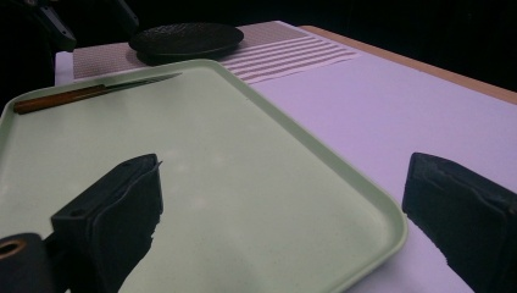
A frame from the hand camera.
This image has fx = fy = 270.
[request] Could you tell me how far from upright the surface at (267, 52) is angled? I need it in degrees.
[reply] 90
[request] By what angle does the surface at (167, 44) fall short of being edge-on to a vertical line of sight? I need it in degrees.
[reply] 87
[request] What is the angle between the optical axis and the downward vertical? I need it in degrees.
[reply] 52
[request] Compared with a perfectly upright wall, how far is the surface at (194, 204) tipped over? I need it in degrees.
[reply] 89
